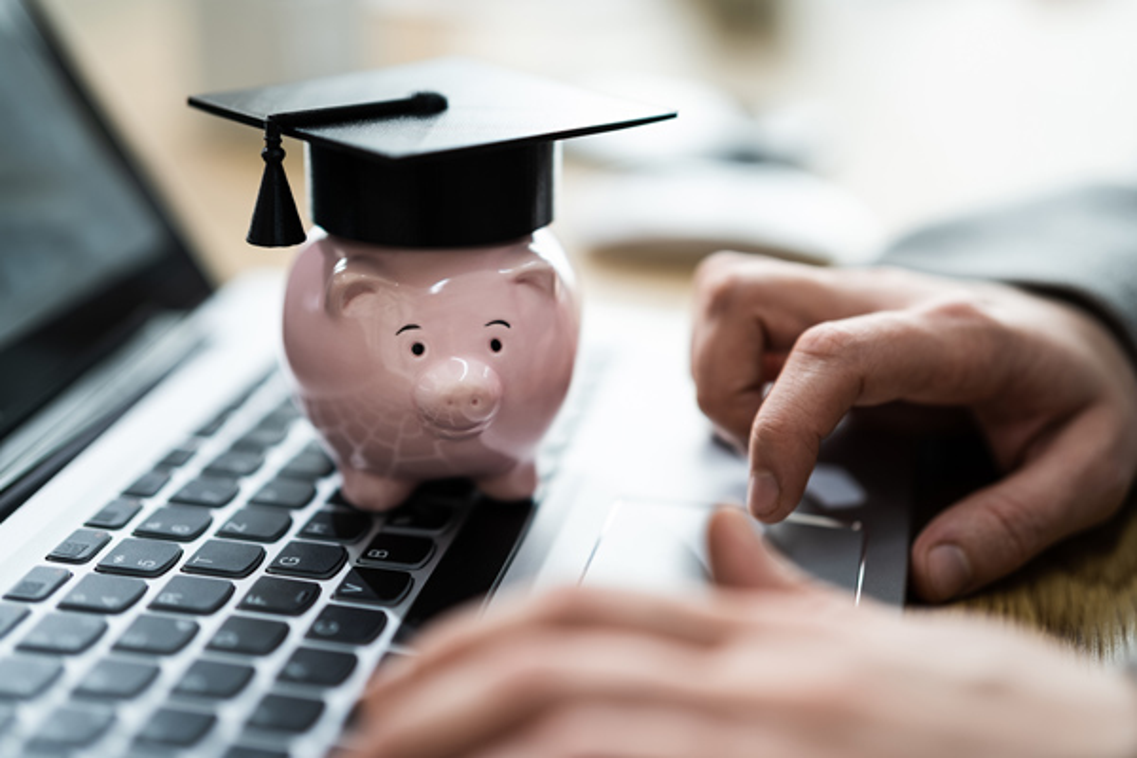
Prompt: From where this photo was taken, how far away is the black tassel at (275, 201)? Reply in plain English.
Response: Around 37.8 cm.

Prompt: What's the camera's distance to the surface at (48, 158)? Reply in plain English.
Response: 52.6 cm from the camera.

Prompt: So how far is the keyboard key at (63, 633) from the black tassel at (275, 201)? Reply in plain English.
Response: My estimate is 10.5 cm.

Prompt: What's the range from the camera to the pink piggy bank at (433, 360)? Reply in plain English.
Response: Approximately 37.4 cm.

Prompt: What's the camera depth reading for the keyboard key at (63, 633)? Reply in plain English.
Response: The camera is 35.5 cm from the keyboard key at (63, 633).

